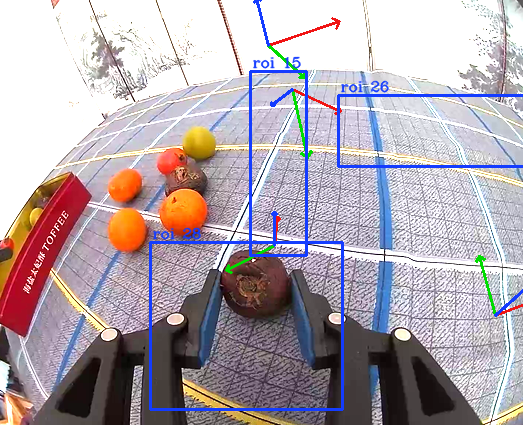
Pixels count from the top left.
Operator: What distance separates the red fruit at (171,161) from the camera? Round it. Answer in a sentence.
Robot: The estimated depth of the red fruit at (171,161) from the camera is 22 centimetres.
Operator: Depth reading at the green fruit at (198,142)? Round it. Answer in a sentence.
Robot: The green fruit at (198,142) lies at roughly 22 centimetres from the camera.
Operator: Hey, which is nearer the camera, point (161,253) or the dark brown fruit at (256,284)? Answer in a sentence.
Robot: For point (161,253) versus the dark brown fruit at (256,284), closer to the camera is the dark brown fruit at (256,284).
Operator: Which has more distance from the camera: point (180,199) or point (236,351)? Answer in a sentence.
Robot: Of point (236,351) and point (180,199), the more remote from the camera is point (180,199).
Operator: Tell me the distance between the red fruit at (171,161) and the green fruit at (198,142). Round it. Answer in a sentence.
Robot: The distance from the red fruit at (171,161) to the green fruit at (198,142) is 3 centimetres.
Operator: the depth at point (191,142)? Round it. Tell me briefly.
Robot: The camera depth at point (191,142) is 22 centimetres.
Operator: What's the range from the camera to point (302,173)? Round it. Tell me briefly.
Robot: In camera coordinates, point (302,173) has a depth of 19 centimetres.
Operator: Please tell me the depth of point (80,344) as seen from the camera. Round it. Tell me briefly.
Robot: The camera is separated from point (80,344) by 12 centimetres.
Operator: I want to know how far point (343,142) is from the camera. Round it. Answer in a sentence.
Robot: Seen from the camera, point (343,142) lies at a depth of 21 centimetres.
